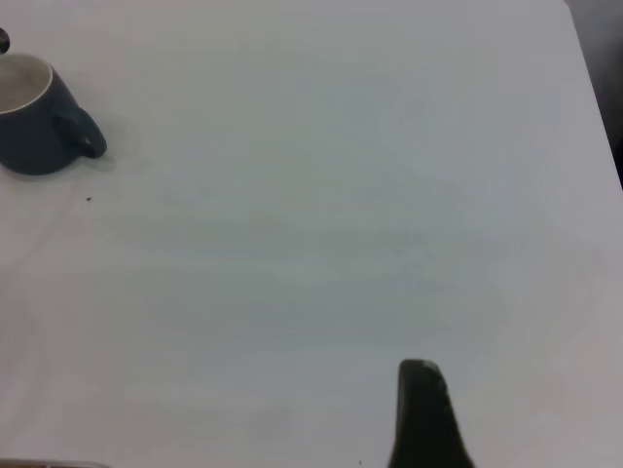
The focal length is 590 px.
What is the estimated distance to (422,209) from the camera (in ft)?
1.84

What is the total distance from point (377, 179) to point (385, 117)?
0.272 ft

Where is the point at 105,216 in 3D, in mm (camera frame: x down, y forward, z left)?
(-21, 563, 190)

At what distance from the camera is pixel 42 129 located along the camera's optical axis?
54.0cm

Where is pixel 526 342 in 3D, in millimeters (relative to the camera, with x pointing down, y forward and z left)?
(85, 490, -180)

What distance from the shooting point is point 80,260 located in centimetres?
53.8

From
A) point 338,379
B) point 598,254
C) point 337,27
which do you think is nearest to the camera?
point 338,379

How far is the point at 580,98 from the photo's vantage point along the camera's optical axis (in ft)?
2.07

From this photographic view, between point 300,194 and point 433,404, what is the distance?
0.47 m

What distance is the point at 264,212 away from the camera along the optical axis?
1.847 feet

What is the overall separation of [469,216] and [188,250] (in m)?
0.26

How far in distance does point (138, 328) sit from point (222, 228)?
0.386 feet

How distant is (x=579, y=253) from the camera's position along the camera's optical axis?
0.53 m

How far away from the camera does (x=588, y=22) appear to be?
0.81 metres

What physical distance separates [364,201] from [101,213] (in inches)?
9.86

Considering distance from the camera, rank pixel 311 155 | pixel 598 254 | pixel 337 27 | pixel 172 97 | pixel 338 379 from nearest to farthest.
pixel 338 379 → pixel 598 254 → pixel 311 155 → pixel 172 97 → pixel 337 27

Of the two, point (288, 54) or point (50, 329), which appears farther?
point (288, 54)

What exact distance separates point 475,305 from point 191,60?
0.41 meters

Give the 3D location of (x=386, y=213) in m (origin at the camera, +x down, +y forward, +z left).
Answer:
(-0.025, 0.559, -0.076)

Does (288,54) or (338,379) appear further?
(288,54)

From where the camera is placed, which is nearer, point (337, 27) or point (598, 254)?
point (598, 254)

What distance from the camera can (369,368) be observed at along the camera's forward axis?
1.575ft

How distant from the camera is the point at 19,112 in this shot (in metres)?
0.52
